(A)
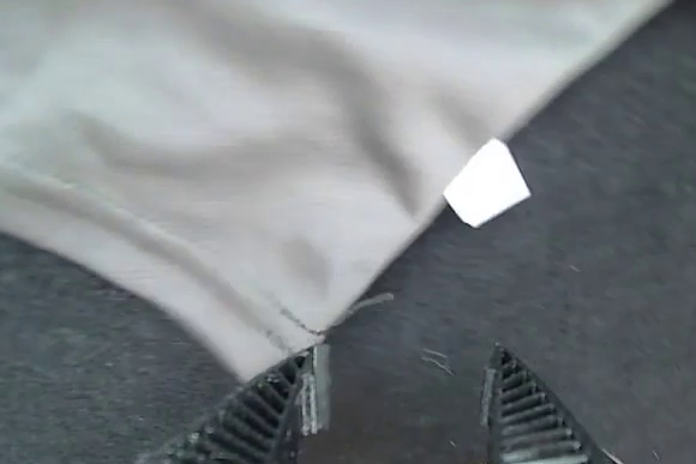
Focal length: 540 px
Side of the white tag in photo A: right.
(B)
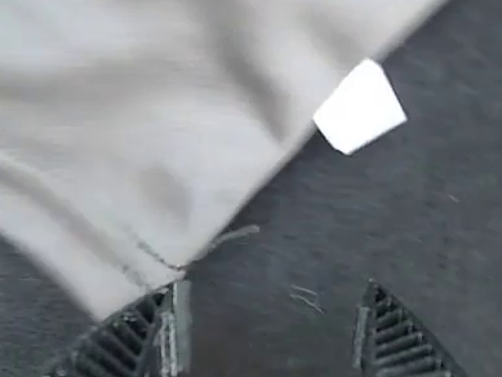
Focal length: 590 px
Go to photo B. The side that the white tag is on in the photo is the right.
